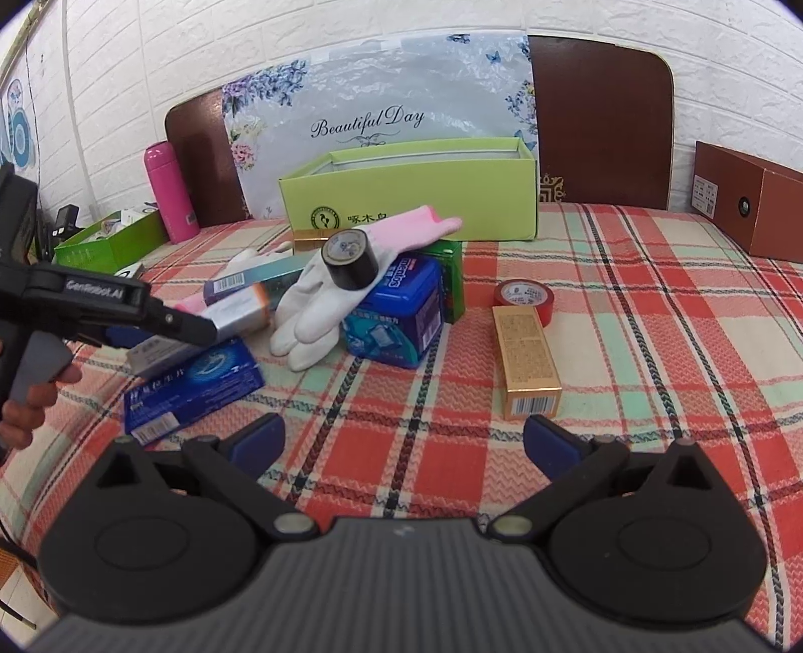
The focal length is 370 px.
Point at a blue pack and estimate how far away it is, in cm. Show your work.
Pixel: (397, 323)
Edges: (370, 359), (434, 260)
Size in the image = √((434 - 370)² + (359 - 260)²) = 118 px
Real size ≈ 7.8 cm
Depth = focal length · real size / size in the image = 370 · 7.8 / 118 = 24.5 cm
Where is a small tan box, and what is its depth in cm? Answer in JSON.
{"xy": [531, 391], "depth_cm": 18.6}
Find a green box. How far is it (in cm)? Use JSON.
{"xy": [478, 180], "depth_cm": 34.4}
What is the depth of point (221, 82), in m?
0.491
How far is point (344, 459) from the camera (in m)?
0.190
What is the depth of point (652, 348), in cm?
22.6
